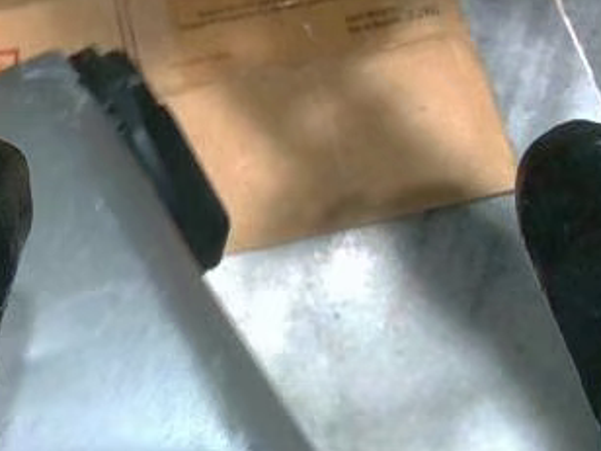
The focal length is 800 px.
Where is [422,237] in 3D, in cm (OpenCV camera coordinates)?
(8.1, 0.7, 55.6)

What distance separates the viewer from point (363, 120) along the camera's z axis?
56.6 cm

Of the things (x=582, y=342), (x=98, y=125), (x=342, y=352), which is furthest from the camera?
(x=342, y=352)

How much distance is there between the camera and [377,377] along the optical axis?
53.3 cm

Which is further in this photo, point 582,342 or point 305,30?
point 305,30

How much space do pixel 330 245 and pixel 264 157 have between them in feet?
0.25

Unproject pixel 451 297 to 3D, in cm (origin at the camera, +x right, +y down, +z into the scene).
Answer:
(9.8, 4.7, 54.8)

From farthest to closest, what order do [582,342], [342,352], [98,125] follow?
[342,352]
[98,125]
[582,342]

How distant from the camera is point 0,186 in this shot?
0.09 m

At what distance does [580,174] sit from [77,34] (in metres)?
0.53

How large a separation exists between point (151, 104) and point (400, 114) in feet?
1.21

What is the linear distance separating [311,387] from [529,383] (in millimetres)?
140

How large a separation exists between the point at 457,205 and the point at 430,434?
151 millimetres

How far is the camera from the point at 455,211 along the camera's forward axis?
56.1 centimetres

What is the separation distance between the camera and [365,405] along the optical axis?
1.735ft

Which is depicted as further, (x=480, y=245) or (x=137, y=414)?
(x=480, y=245)

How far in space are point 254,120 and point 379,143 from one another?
0.09 meters

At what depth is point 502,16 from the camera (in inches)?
23.42

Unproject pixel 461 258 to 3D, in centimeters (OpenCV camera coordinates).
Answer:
(10.6, 2.1, 55.5)

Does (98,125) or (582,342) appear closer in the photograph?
(582,342)

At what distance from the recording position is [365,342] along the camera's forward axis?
53.7 cm

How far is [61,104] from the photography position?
197 millimetres

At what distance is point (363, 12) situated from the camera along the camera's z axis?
57.9 centimetres
